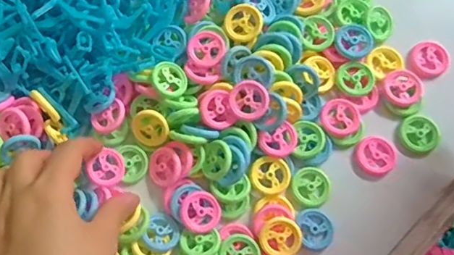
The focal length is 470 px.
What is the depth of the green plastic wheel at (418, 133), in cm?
36.7
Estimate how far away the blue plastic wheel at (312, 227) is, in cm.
34.6
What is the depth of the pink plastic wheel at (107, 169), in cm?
36.0
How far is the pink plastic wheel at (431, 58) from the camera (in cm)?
38.4
